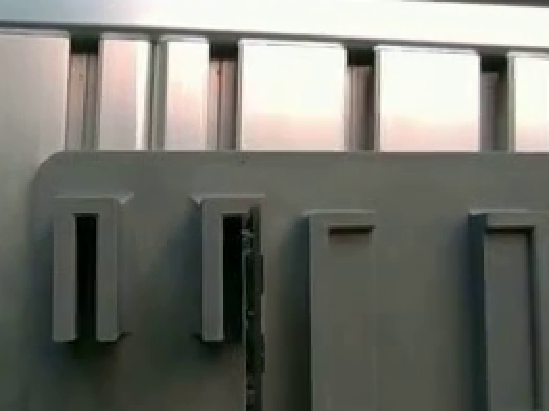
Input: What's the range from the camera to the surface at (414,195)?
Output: 23.3 centimeters
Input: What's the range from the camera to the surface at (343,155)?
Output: 23.1 centimeters
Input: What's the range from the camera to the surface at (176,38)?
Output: 23.4 centimeters
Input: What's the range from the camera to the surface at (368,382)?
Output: 21.9 centimeters
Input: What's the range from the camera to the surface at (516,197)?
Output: 23.8 centimeters
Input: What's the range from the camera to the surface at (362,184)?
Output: 23.1 centimeters
